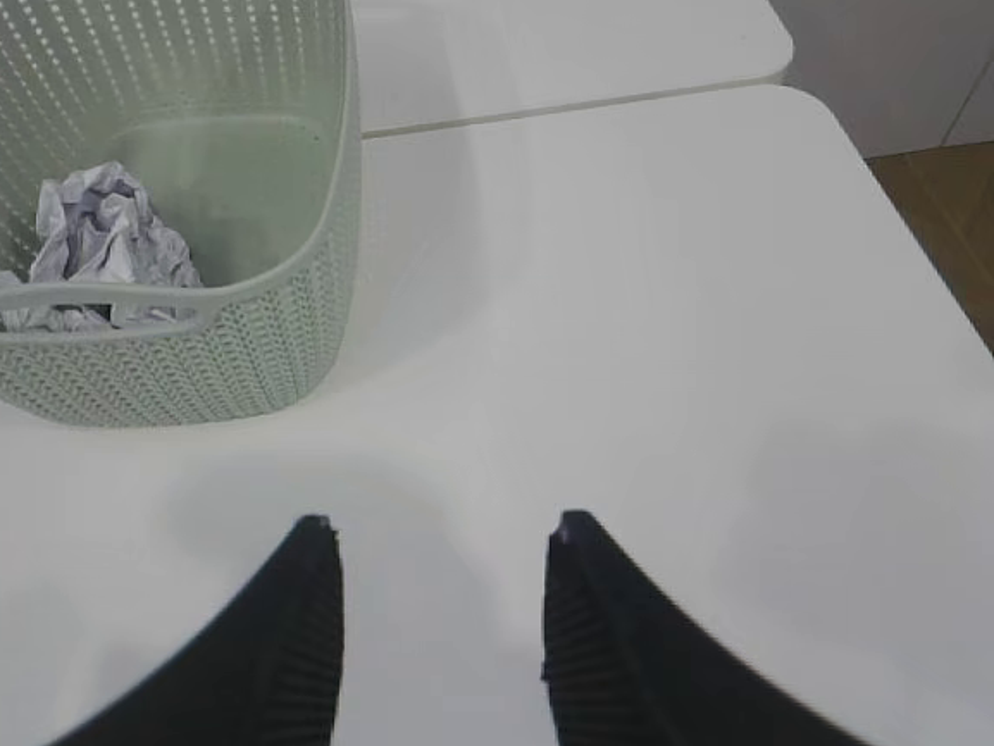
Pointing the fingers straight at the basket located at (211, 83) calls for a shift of 0.104 m left and 0.025 m up.
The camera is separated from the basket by 0.411 m.
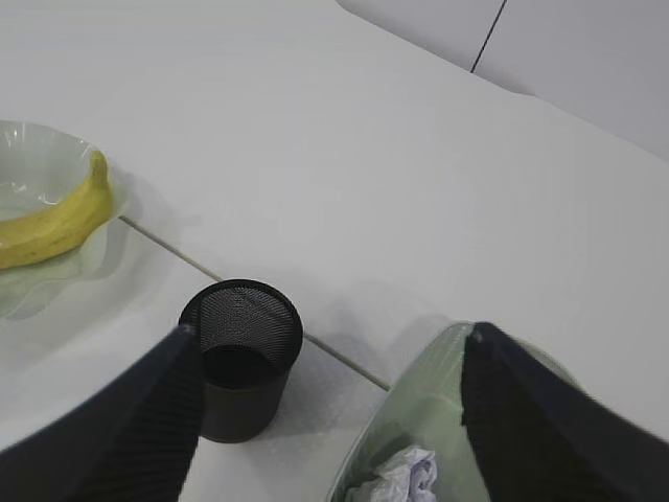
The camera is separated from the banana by 0.442 m.
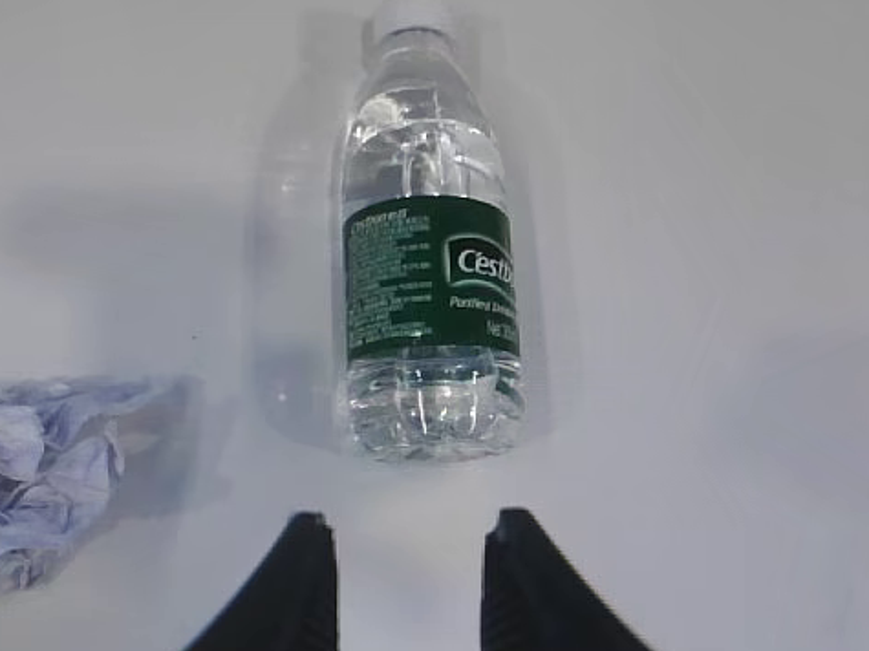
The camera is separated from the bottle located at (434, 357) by 0.287 m.
